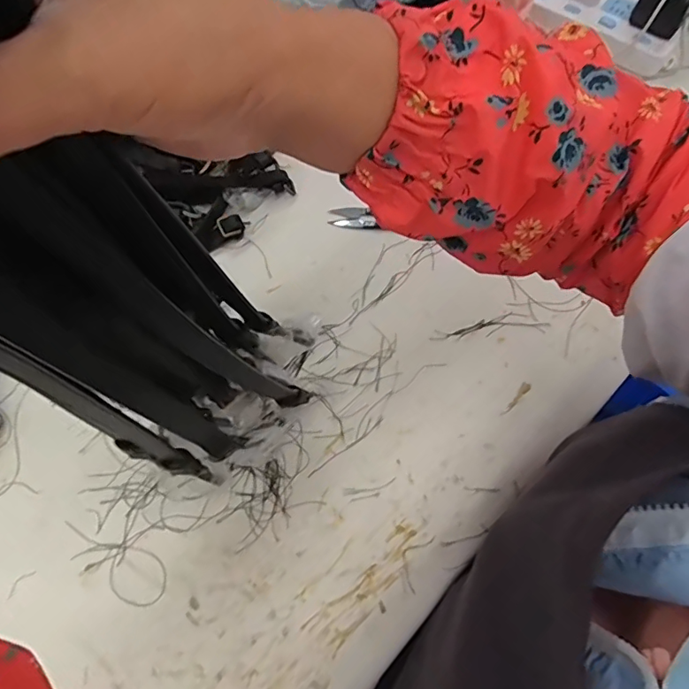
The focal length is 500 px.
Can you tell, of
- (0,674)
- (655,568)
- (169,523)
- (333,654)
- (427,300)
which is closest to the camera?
(0,674)

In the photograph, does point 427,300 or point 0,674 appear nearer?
point 0,674

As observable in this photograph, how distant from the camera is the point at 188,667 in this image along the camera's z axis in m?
0.378

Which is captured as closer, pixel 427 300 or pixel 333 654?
pixel 333 654

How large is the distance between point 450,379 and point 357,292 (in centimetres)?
12.0

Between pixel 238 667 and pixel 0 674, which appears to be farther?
pixel 238 667

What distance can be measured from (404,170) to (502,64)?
0.170 ft

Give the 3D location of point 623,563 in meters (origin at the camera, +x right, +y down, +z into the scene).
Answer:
(0.118, 0.092, 0.213)

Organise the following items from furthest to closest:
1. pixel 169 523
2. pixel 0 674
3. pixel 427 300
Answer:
pixel 427 300 → pixel 169 523 → pixel 0 674

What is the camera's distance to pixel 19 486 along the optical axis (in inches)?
17.01

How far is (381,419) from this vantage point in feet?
1.400

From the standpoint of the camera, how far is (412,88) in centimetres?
17.3

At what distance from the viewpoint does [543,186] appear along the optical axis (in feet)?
0.633

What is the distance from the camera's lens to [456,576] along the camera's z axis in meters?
0.377

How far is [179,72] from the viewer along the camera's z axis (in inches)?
5.10

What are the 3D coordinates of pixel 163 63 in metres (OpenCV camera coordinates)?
(-0.046, -0.071, 0.127)

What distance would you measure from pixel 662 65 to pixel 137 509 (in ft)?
2.167

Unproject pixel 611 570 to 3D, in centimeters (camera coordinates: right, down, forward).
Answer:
(11.5, 9.7, 21.7)

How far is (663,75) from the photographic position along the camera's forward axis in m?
0.503

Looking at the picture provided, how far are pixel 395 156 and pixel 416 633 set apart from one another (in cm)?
33.5

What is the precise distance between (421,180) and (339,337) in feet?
0.863

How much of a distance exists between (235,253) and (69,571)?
293 mm

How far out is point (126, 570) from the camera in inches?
15.93
